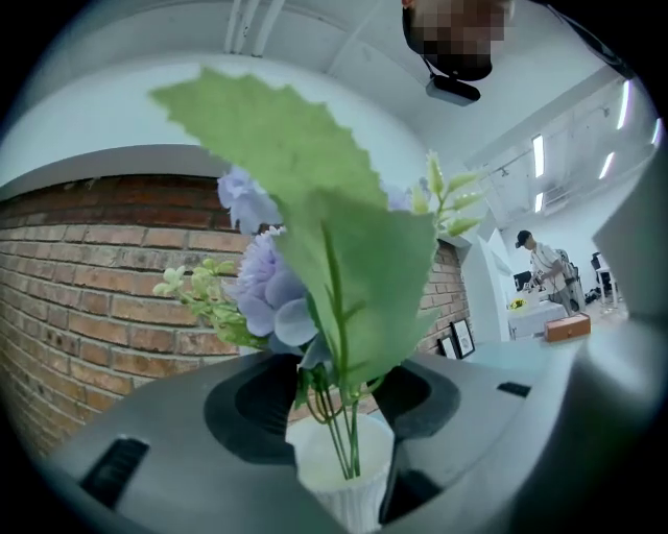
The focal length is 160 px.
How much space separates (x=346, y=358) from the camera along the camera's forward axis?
0.070m

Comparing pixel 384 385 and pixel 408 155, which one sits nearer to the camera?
pixel 384 385

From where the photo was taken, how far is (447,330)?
2.189 ft

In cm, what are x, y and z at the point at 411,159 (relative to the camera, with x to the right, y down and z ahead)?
(47.2, -65.2, 76.8)

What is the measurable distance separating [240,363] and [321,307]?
55mm

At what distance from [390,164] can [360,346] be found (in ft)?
2.444

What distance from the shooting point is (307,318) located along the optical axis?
0.246 ft

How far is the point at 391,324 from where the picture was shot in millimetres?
64

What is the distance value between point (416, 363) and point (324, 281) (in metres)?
0.065

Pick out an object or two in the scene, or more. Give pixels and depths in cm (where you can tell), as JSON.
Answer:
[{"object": "vase", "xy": [346, 476]}, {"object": "thin green stems", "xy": [343, 416]}, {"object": "large leaf", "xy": [313, 210], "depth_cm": 5.7}]

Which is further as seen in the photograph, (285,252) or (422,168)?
(422,168)

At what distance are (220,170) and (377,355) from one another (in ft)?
1.554

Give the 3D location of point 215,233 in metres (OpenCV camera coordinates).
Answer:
(-0.282, -0.085, 0.325)

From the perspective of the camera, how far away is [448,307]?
72.7 centimetres

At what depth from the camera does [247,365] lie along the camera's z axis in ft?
0.220

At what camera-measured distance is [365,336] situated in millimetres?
66

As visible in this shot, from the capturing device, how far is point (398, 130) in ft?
2.947
